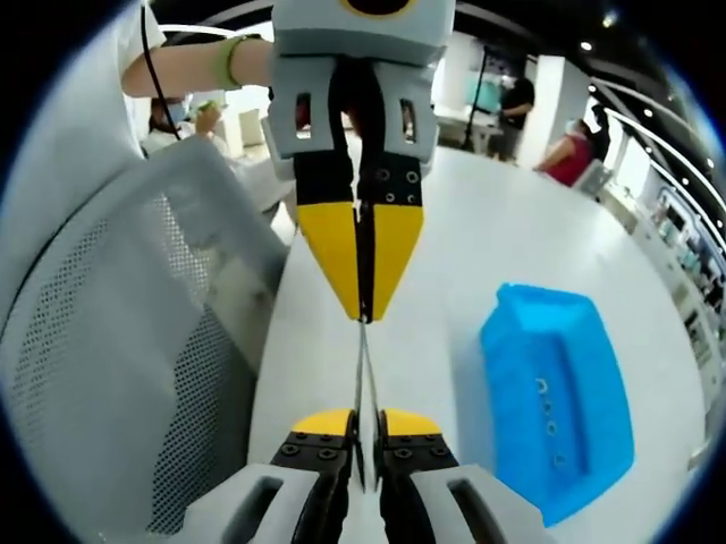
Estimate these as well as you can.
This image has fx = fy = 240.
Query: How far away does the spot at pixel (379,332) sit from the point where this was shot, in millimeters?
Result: 188 millimetres
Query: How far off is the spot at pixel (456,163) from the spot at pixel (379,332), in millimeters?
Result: 511 millimetres
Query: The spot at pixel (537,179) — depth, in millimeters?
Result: 565 millimetres
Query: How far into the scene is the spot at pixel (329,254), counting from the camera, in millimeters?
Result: 86 millimetres
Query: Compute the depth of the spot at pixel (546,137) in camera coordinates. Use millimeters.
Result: 2269 millimetres
